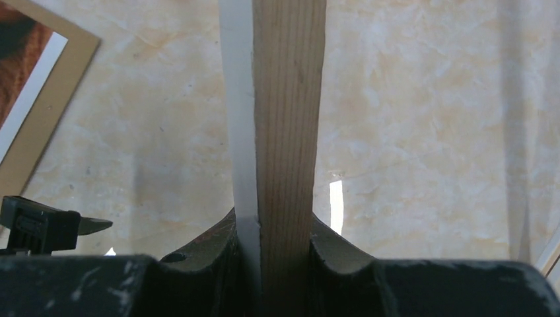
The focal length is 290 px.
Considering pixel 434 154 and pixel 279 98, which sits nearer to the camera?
pixel 279 98

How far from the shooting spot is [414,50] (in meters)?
0.315

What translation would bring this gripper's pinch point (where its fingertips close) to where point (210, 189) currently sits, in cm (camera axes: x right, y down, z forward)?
(-7.2, 1.2, 16.3)

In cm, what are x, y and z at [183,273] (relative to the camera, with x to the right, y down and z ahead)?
(-1.5, 1.7, 4.3)

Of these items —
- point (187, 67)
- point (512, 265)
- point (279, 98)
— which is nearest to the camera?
point (512, 265)

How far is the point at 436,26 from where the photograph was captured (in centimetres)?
31.5

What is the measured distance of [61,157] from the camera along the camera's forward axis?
0.305 m

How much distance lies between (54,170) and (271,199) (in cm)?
32.8

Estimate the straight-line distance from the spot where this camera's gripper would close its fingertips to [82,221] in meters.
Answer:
0.158

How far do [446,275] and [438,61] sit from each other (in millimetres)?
348

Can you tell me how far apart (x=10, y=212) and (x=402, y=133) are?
350mm

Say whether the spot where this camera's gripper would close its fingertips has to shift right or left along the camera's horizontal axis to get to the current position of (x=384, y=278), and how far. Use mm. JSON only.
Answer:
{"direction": "right", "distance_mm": 16}

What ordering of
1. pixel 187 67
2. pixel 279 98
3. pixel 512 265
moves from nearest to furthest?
pixel 512 265 < pixel 279 98 < pixel 187 67

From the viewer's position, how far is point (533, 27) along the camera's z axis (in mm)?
319

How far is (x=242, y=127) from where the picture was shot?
0.075m

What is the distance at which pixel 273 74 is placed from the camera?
73mm

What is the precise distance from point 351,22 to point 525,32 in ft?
0.650

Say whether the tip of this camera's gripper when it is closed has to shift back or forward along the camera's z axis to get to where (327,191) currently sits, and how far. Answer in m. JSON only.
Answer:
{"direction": "forward", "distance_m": 0.167}

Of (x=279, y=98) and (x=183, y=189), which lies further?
(x=183, y=189)

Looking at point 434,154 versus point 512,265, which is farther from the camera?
point 434,154

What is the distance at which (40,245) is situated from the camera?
15.8cm

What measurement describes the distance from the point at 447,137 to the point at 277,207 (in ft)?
0.997

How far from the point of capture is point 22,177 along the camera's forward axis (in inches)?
11.92

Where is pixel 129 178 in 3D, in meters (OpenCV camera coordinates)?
(-0.164, 0.020, 0.308)

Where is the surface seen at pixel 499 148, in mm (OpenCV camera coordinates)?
(250, -13, 322)

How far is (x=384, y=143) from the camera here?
317 mm
